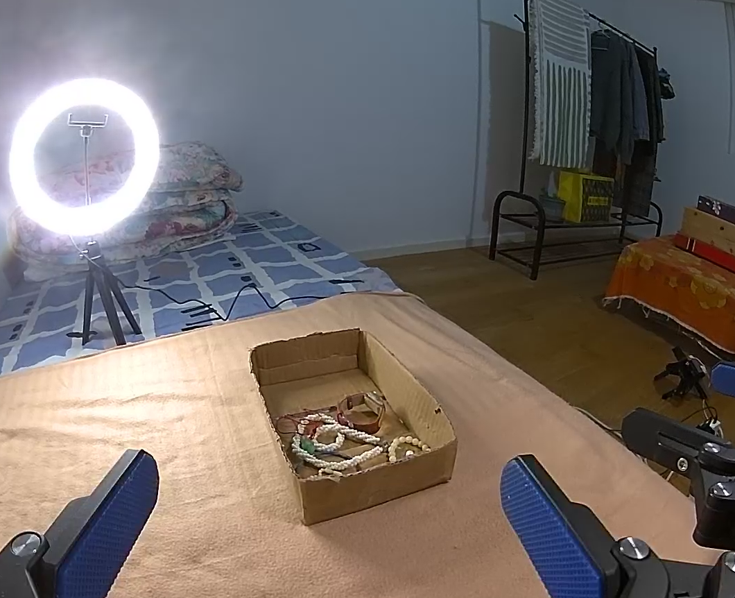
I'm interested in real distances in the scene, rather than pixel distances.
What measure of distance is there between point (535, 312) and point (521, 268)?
0.54m

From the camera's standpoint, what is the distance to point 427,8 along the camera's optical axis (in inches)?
71.40

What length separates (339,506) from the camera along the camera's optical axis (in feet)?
1.21

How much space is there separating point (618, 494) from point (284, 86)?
1.82 meters

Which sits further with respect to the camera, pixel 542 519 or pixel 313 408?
pixel 313 408

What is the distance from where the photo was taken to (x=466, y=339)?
2.396 feet

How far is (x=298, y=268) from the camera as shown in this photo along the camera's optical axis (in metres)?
1.09

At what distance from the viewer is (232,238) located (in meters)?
1.36

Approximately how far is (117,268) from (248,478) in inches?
37.16

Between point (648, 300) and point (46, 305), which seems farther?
point (648, 300)

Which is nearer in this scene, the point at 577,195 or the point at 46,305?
the point at 46,305

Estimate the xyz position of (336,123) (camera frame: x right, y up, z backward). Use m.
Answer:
(-0.126, 0.801, -1.840)

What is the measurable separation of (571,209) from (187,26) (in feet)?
6.82

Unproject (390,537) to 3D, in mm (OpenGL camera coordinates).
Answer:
(26, -221, -356)

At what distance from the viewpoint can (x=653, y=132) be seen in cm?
197.6

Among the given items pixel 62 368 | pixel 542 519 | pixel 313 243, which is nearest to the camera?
pixel 542 519

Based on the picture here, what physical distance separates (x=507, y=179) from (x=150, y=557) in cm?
255.7

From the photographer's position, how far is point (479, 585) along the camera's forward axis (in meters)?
0.30

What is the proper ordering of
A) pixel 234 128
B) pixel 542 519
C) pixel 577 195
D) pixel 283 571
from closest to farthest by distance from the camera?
pixel 542 519 → pixel 283 571 → pixel 234 128 → pixel 577 195

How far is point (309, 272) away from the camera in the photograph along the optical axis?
1.07 metres

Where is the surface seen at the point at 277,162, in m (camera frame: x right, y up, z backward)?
(-0.380, 0.601, -1.779)

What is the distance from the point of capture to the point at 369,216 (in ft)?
6.89

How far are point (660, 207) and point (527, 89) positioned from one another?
1663 millimetres
